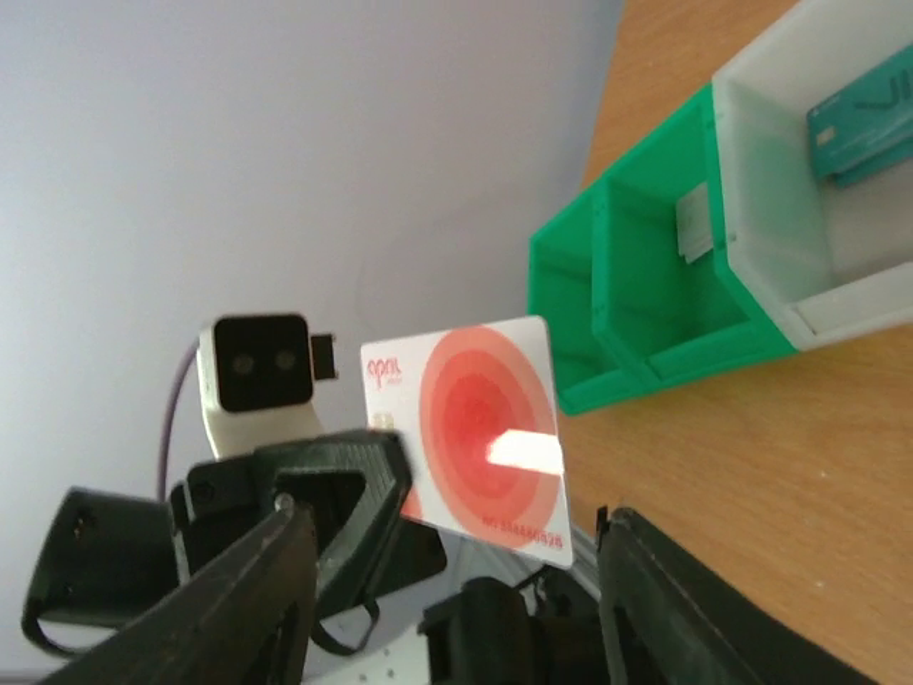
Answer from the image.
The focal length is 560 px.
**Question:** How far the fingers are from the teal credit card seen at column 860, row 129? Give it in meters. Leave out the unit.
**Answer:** 0.372

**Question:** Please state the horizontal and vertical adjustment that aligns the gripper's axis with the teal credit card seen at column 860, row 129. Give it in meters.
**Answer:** right 0.240, then up 0.040

